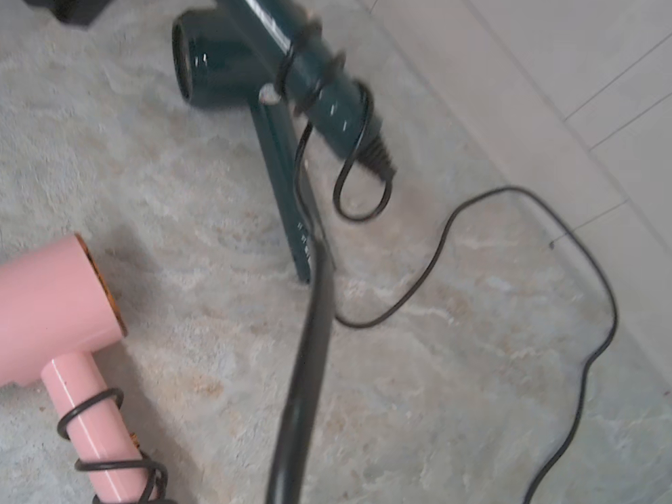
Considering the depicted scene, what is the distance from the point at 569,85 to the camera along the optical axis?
495mm

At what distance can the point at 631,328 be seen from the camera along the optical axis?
559mm

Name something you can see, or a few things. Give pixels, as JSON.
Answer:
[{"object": "green hair dryer", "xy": [278, 40]}]

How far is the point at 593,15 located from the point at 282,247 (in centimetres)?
32.9

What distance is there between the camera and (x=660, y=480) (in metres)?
0.489

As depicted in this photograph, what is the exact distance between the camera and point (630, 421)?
50.3 cm

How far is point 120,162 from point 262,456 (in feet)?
0.861

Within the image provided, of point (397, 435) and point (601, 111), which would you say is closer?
point (397, 435)

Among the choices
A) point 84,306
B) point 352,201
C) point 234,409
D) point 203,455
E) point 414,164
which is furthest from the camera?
point 414,164

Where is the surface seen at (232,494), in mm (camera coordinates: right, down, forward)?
(-80, 173, 323)

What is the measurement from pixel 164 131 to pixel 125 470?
0.277m

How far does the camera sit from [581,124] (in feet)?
1.653

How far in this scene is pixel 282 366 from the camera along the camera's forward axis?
1.234 feet

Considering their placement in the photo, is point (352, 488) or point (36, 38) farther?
point (36, 38)

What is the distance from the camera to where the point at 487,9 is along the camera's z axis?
0.510m

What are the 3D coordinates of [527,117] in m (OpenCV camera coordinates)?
(0.196, -0.127, 0.533)

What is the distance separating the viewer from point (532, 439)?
0.447 meters

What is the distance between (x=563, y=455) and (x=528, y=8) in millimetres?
397
